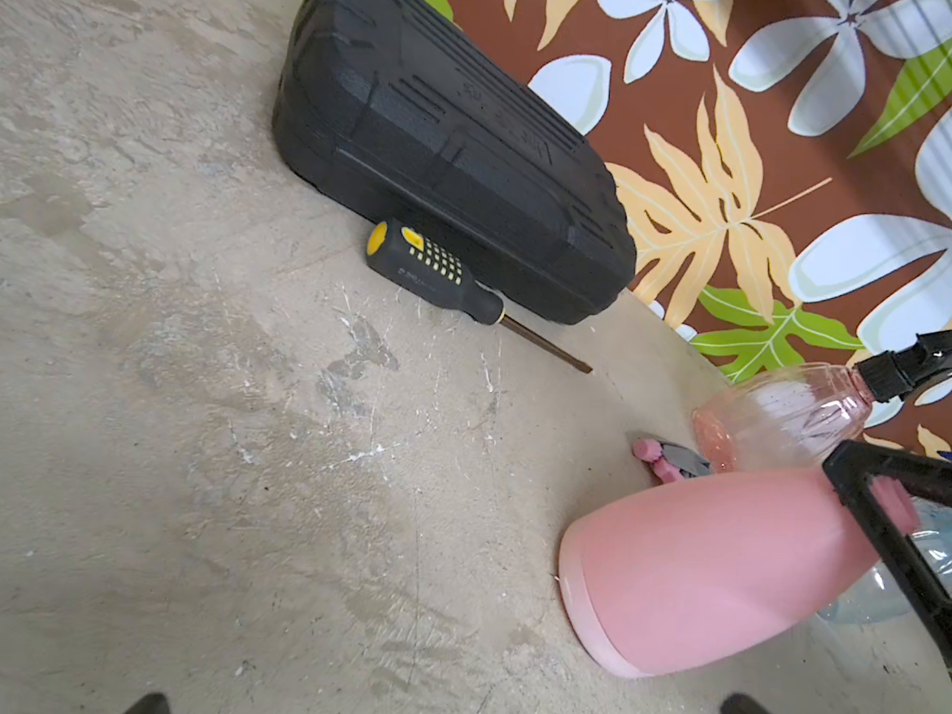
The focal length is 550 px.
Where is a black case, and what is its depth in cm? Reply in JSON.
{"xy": [409, 128], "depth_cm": 27.6}
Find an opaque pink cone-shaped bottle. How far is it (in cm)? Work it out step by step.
Location: (702, 564)
Endpoints: (570, 619), (845, 509)
Size in the image = √((845 - 570)² + (619 - 509)²) = 296 px
Actual size ≈ 12.6 cm
Distance = focal length · actual size / size in the image = 550 · 12.6 / 296 = 23.4 cm
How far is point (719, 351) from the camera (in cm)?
62.1
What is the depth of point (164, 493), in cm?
19.0
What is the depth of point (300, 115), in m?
0.271
